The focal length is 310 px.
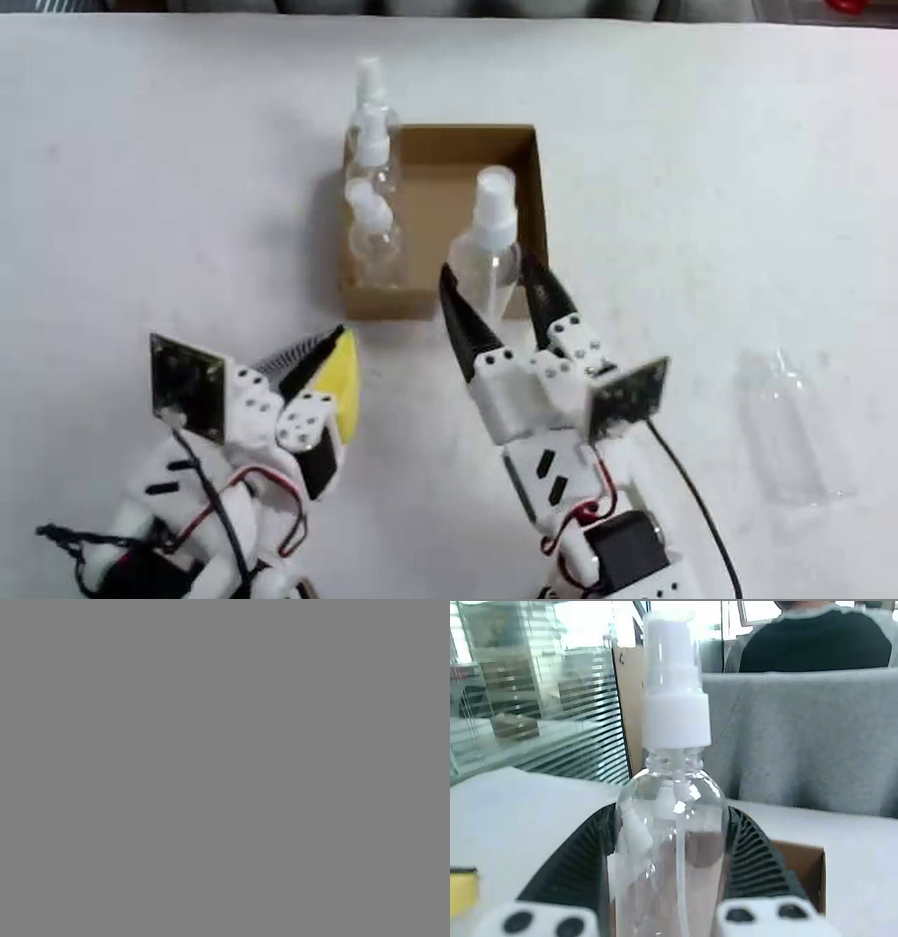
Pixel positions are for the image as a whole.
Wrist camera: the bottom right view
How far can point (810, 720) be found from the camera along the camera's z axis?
1.334ft

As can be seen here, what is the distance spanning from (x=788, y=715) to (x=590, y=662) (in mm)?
847

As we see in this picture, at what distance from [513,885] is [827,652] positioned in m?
0.67

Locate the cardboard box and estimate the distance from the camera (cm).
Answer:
(806, 864), 29.5 cm

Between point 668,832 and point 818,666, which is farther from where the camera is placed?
point 818,666

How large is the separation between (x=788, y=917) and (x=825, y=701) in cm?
37.3

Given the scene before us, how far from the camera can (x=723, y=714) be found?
466 mm

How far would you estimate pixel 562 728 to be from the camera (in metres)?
1.00

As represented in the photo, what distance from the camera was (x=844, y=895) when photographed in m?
0.31

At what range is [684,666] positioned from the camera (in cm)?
9.2

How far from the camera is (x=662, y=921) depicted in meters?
0.12

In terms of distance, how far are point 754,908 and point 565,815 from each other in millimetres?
503

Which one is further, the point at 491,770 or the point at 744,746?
the point at 491,770

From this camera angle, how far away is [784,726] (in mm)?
424

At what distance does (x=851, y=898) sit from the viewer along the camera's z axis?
305 mm

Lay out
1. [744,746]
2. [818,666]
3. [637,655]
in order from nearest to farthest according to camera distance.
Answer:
1. [744,746]
2. [818,666]
3. [637,655]

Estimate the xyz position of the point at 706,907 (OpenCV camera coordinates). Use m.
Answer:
(0.010, 0.053, 0.121)

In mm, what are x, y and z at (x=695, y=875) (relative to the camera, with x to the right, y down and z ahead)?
(5, 38, 113)
